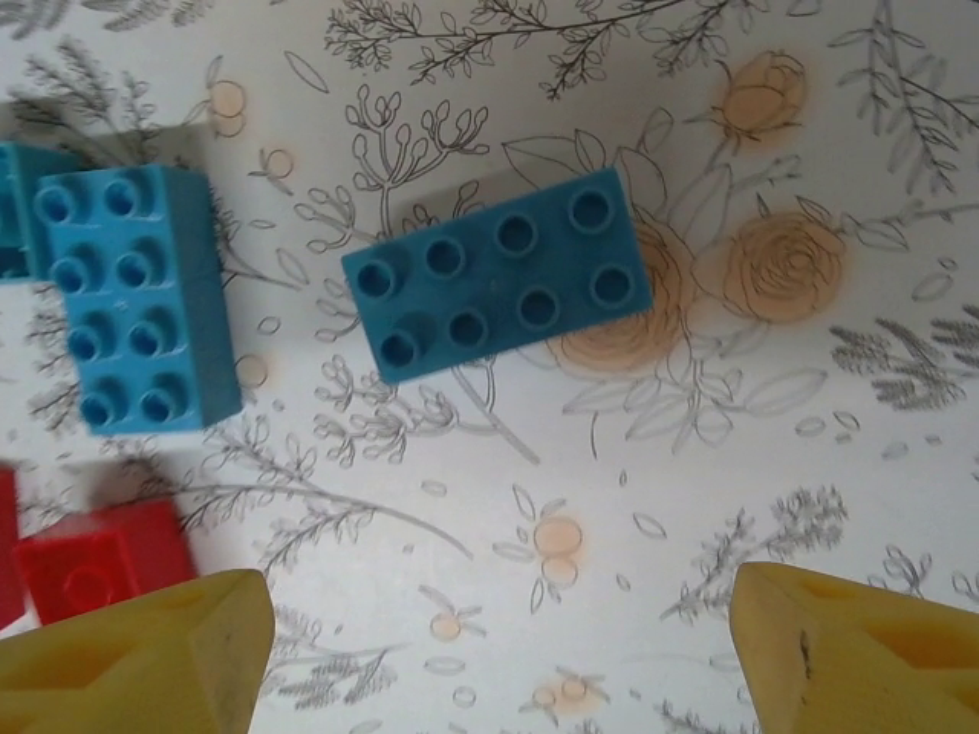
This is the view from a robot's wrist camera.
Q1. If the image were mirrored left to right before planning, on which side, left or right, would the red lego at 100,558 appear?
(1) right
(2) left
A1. 1

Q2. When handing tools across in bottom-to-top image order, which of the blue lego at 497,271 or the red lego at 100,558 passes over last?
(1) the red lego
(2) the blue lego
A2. 2

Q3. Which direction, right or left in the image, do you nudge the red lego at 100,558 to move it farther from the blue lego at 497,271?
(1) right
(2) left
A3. 2

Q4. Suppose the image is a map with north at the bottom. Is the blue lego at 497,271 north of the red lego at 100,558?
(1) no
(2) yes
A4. 1

